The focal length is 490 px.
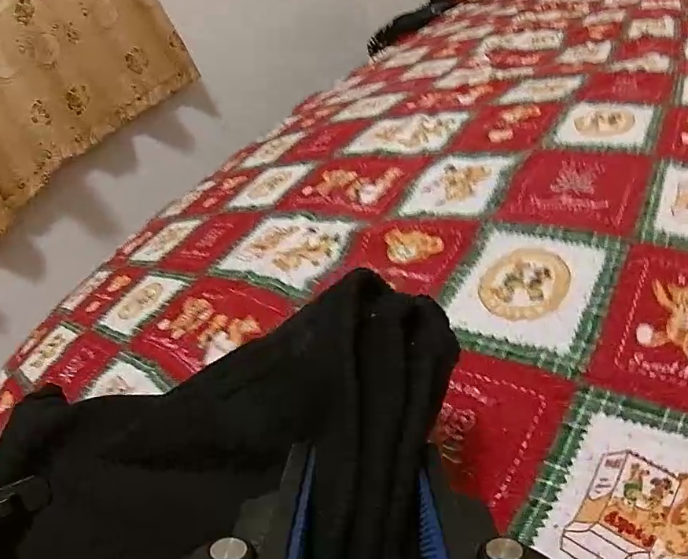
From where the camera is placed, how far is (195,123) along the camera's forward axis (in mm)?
1491

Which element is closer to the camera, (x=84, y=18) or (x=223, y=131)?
(x=84, y=18)

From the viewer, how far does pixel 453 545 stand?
0.073 metres

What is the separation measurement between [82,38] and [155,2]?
25.4 cm

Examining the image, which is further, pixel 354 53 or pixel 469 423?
pixel 354 53

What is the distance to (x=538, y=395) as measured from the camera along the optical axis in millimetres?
183

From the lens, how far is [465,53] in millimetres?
694

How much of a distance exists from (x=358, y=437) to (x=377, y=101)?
577 mm

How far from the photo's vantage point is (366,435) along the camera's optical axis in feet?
0.388

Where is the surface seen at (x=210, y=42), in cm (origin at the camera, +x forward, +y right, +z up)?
(147.2, -45.7, 82.3)

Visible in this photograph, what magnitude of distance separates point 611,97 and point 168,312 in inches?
16.72

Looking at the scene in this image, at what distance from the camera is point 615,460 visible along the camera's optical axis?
0.146 metres

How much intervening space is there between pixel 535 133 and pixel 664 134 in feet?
0.343

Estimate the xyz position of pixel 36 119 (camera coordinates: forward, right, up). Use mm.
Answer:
(1043, -812, 444)

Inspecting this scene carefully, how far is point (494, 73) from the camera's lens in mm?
550

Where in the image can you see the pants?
[196, 417]

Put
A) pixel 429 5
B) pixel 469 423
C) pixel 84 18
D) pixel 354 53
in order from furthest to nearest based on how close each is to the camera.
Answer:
pixel 354 53, pixel 429 5, pixel 84 18, pixel 469 423

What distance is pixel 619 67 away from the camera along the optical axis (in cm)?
41.8
